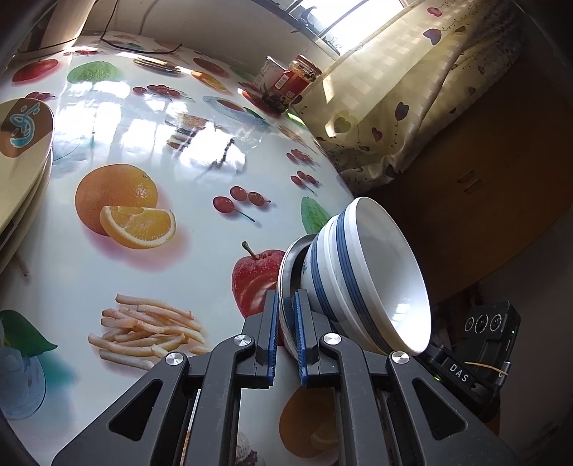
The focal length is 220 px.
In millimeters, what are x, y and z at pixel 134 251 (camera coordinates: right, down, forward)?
(-92, 7, 111)

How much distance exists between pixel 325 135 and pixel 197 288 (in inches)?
23.64

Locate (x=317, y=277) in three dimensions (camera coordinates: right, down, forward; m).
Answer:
(0.017, 0.019, 0.113)

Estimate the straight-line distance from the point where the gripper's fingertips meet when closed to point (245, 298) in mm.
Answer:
35

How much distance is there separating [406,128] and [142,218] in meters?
0.679

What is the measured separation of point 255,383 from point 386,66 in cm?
70.7

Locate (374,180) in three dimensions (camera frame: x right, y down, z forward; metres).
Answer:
(0.284, -0.188, 0.639)

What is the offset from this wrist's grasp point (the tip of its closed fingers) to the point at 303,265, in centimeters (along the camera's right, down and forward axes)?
(1.2, -1.9, 0.5)

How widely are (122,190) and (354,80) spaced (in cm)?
63.7

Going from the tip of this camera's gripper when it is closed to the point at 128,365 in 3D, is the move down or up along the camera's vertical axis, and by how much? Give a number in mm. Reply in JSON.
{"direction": "down", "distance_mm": 30}

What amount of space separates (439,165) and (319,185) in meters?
0.858

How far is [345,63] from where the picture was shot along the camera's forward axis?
0.470 metres

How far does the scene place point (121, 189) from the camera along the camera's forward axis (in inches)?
4.76

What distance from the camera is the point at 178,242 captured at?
0.447ft

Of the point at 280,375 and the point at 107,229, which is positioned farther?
the point at 280,375

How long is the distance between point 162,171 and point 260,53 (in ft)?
1.865

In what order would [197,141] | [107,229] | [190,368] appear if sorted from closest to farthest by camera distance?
[190,368] < [107,229] < [197,141]

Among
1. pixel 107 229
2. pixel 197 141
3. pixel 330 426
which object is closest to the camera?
pixel 107 229

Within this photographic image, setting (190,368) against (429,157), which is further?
(429,157)

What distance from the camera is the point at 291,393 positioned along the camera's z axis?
12.9 cm

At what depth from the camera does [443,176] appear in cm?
78.4

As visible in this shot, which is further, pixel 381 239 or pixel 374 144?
pixel 374 144

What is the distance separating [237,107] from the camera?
0.306 meters

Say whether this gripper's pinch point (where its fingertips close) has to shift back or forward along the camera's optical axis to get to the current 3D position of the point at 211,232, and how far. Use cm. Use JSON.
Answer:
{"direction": "forward", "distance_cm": 2.8}

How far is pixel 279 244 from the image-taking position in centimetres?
20.3

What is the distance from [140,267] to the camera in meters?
0.110

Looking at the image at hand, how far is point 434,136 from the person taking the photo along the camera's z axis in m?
0.807
